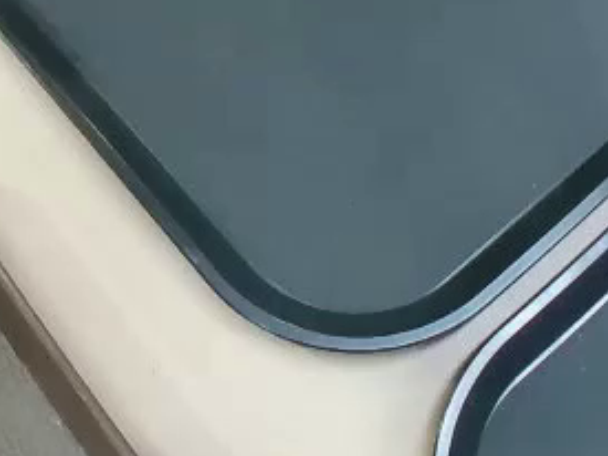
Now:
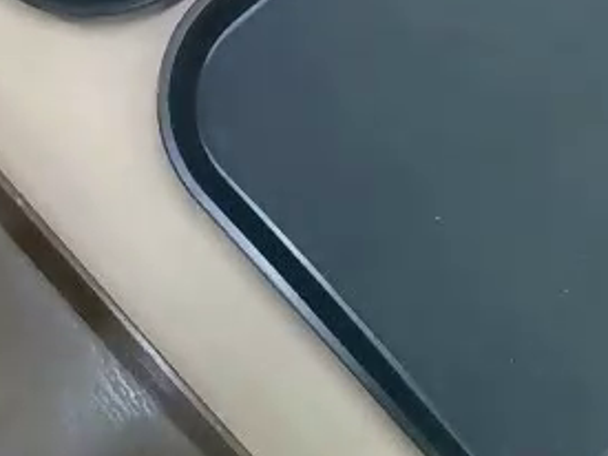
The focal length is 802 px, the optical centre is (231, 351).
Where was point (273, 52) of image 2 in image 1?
[572, 416]
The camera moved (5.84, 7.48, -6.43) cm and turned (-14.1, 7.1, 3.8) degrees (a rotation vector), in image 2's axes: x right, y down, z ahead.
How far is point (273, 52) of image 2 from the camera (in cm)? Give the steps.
Match in image 1: (572, 416)
Lens distortion: too large to triangulate
Depth ≈ 30.5 cm
